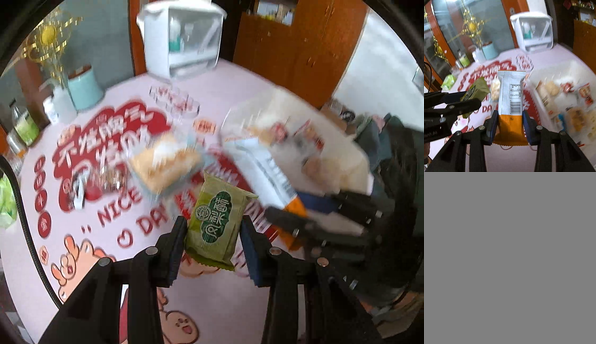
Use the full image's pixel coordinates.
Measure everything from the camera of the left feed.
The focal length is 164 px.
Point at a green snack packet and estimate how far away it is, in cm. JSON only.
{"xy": [218, 219], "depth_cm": 10.7}
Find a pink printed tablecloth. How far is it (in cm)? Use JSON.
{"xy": [79, 206], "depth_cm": 22.9}
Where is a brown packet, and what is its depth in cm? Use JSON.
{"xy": [106, 180], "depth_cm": 24.3}
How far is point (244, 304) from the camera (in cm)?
18.8
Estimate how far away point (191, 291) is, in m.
0.195
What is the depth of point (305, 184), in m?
0.307
